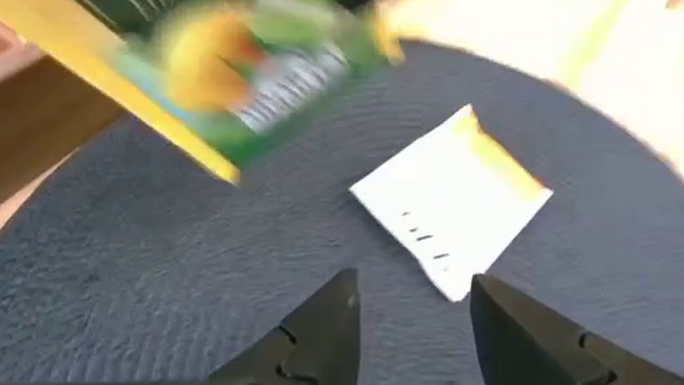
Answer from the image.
the surface at (509, 150) depth value ... 23.7cm.
closest between the surface at (540, 227) and the surface at (99, 192) ... The surface at (99, 192).
the surface at (547, 296) camera range ... 20.0cm.
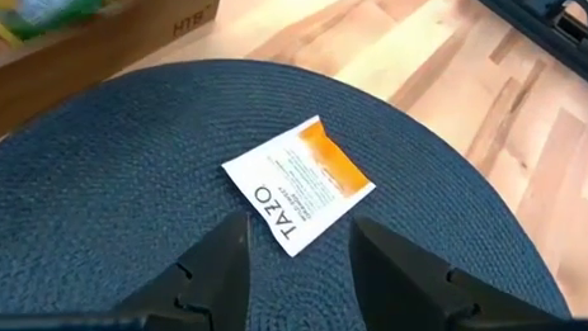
the surface at (587, 71) depth value ... 47.4cm.
closest between the surface at (264, 41) and the surface at (320, 233) ... The surface at (320, 233).
the surface at (213, 5) camera range ... 30.2cm.
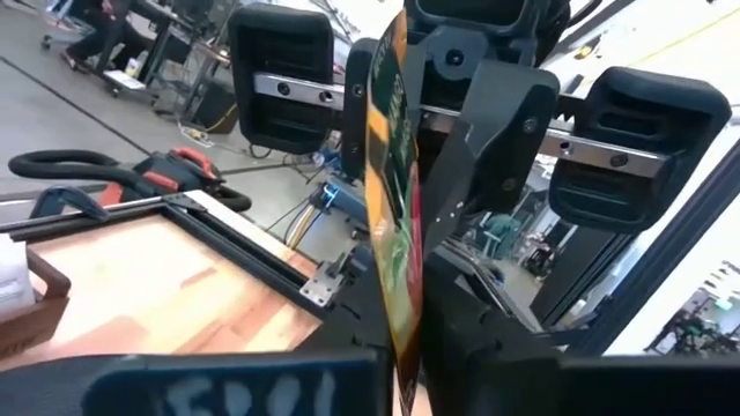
the surface at (191, 150) depth value ... 168.3cm.
closest between the surface at (143, 133) and the surface at (444, 395) ... The surface at (444, 395).
the surface at (160, 209) camera range ... 63.8cm.
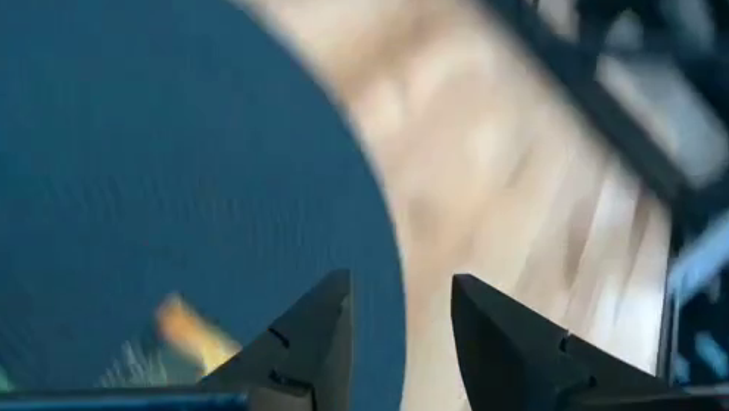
the surface at (339, 317) depth value ... 8.1cm.
closest between the surface at (149, 339) and the surface at (423, 374) ... The surface at (149, 339).
the surface at (224, 13) camera range ... 27.7cm.
